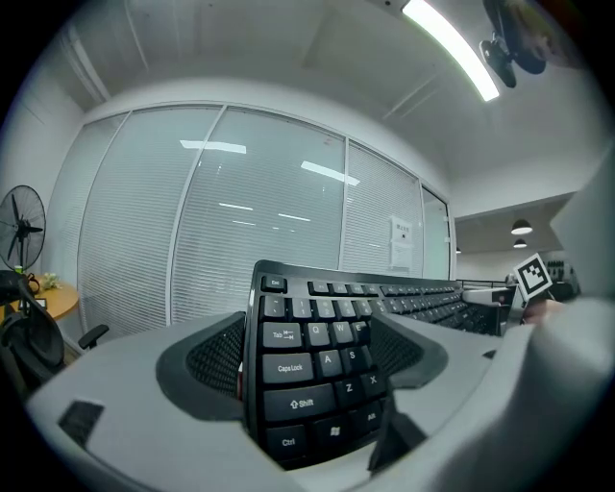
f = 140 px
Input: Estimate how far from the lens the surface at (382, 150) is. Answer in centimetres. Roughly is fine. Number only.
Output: 126
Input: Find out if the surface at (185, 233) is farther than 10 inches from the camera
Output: Yes
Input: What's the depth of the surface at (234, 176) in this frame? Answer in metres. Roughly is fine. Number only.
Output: 0.81
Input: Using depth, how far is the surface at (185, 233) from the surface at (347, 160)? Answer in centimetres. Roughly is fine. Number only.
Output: 129
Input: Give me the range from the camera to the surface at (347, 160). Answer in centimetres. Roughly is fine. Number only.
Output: 110
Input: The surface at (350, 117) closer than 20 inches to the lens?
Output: No
